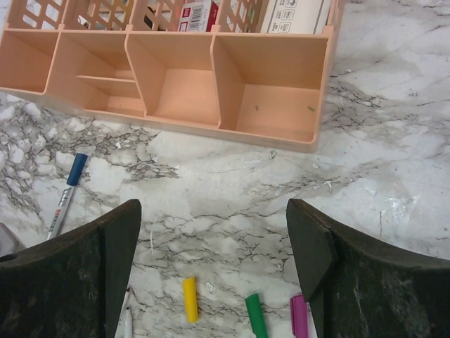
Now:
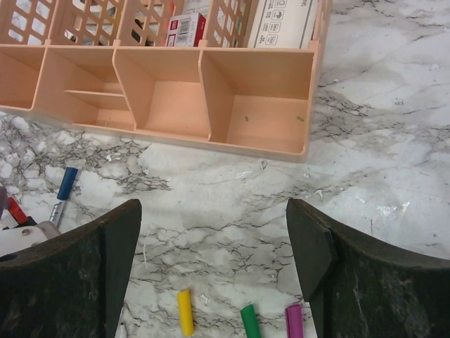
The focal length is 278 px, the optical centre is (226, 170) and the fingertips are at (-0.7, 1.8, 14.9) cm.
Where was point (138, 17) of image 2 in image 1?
[151, 5]
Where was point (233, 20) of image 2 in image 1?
[246, 7]
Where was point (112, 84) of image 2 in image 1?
[124, 71]
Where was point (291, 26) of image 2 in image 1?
[305, 13]
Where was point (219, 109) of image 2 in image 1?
[229, 97]
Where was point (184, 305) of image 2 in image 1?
[189, 293]
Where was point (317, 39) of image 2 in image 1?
[331, 24]
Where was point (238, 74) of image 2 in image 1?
[249, 62]
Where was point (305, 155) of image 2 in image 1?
[315, 146]
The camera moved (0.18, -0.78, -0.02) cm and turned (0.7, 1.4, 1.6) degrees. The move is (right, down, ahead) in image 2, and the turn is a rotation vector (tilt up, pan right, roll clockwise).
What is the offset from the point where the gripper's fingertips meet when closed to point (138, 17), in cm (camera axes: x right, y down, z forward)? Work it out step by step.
In image 1: (151, 5)
Lens distortion: small
With the camera's turn undone = (151, 5) rotated by (-0.7, -1.4, -1.6) degrees = (140, 11)
Parallax in y = 11 - 17 = -6 px, too small to triangulate
Estimated depth ≈ 27.7 cm
Right of the camera ≈ -8.8 cm
Down from the camera ≈ -15.4 cm
From the fingertips = (right, down, depth) - fingertips = (-8.8, -15.4, 27.7) - (-0.7, 1.8, 14.9) = (-8.1, -17.2, 12.8) cm
Would closing now pinch that exact spot? no
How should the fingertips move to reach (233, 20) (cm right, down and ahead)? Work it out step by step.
In image 1: (246, 7)
Lens distortion: small
With the camera's turn undone = (246, 7) rotated by (-0.7, -1.4, -1.6) degrees = (235, 11)
Parallax in y = 11 - 20 = -9 px, too small to triangulate
Estimated depth ≈ 25.0 cm
Right of the camera = (x - centre x) * depth / focal length = (233 - 226) * 25.0 / 278 = 0.6 cm
Down from the camera = (y - centre y) * depth / focal length = (20 - 170) * 25.0 / 278 = -13.5 cm
From the fingertips = (right, down, depth) - fingertips = (0.6, -13.5, 25.0) - (-0.7, 1.8, 14.9) = (1.3, -15.3, 10.1) cm
Would closing now pinch that exact spot? no
